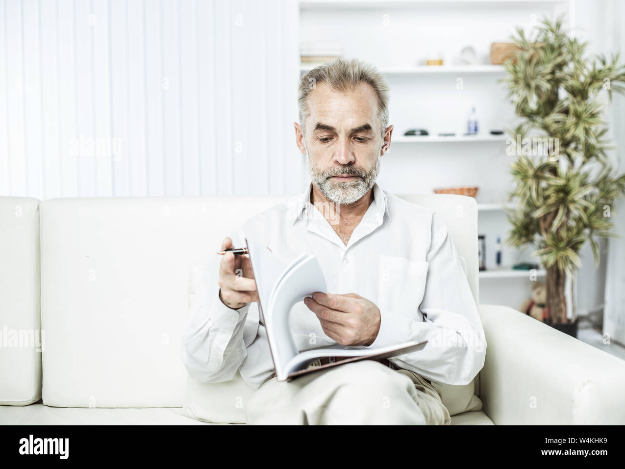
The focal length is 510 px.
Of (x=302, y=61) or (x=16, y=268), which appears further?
(x=302, y=61)

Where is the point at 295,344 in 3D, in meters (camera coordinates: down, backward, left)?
(0.21, -0.98, 0.03)

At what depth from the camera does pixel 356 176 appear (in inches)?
50.7

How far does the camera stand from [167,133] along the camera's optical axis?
318 cm

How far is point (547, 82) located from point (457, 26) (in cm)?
85

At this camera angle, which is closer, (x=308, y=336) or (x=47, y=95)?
(x=308, y=336)

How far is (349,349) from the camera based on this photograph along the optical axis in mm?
1044

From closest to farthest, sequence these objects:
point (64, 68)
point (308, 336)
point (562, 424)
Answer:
point (562, 424) < point (308, 336) < point (64, 68)

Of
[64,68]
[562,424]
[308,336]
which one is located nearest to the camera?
[562,424]

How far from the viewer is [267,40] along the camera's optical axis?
3206 millimetres

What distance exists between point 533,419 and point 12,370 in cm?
121

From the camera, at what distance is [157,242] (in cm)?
130

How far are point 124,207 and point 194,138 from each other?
1.97 metres

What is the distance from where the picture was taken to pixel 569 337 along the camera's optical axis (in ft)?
3.77

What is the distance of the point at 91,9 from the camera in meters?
3.09

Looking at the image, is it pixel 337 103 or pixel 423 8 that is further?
pixel 423 8

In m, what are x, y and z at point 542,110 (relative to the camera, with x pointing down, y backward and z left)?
(-0.71, -2.92, -1.32)

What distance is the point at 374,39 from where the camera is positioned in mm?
3413

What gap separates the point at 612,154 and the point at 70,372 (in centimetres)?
326

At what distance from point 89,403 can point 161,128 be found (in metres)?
2.21

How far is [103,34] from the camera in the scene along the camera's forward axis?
10.2ft

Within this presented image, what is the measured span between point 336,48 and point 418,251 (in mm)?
2244
